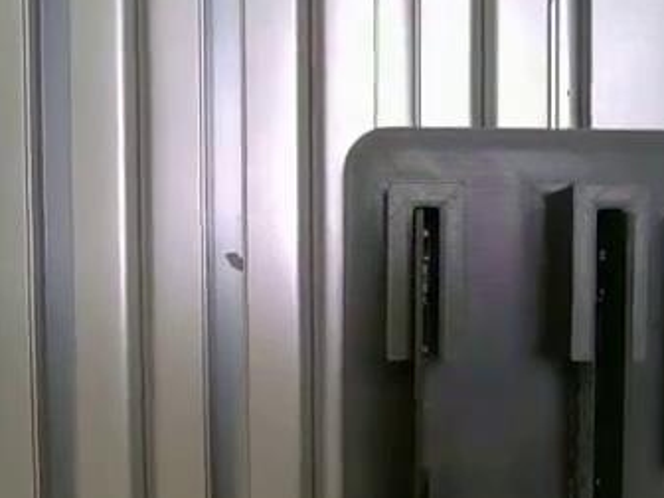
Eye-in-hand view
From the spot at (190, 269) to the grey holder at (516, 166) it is 79 mm.
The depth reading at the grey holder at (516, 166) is 174 mm.
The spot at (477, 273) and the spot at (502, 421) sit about 34 mm from each other.
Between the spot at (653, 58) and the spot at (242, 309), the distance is 114 mm.
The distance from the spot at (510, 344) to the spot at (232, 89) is 88 mm.
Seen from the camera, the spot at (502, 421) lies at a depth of 172 mm.
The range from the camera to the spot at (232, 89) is 189 mm.
